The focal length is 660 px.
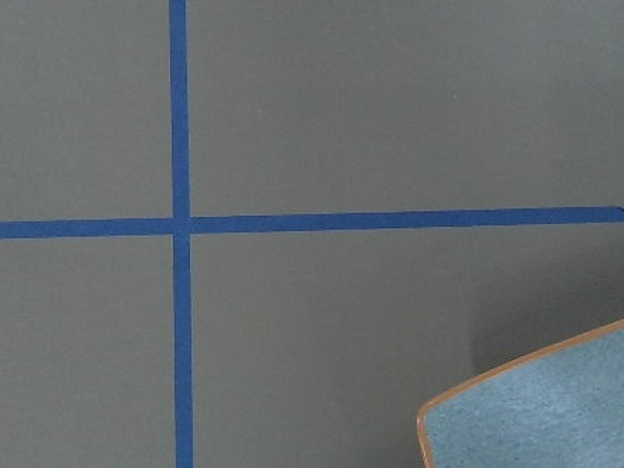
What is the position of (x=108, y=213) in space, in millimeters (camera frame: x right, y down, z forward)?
(-121, -12, 396)

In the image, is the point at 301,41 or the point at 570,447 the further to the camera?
the point at 301,41

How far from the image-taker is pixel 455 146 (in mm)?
403

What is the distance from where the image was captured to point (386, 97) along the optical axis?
0.405 metres

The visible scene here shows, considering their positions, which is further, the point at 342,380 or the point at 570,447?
the point at 342,380

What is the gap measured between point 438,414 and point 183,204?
19.1 centimetres

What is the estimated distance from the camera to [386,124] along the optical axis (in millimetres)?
403

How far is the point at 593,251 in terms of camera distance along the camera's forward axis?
0.397 metres

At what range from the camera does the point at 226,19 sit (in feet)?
1.339

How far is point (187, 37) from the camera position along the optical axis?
1.334 feet

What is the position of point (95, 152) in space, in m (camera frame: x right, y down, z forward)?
(-0.129, -0.048, 0.399)

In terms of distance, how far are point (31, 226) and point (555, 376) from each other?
306 mm

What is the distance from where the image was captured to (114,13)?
0.407 m

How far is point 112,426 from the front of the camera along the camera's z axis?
1.260ft

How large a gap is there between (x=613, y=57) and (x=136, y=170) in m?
0.303

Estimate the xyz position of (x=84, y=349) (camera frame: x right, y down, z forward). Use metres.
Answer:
(-0.133, 0.068, 0.388)

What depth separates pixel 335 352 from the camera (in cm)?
39.0

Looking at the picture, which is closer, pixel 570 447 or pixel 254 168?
pixel 570 447

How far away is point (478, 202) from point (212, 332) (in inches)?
7.04

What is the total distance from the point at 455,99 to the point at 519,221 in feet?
0.278

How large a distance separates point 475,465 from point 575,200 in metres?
0.175
